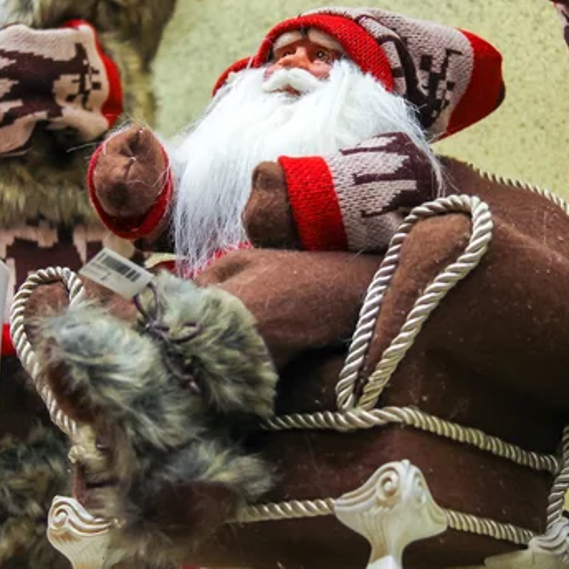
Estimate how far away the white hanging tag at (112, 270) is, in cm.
77.4
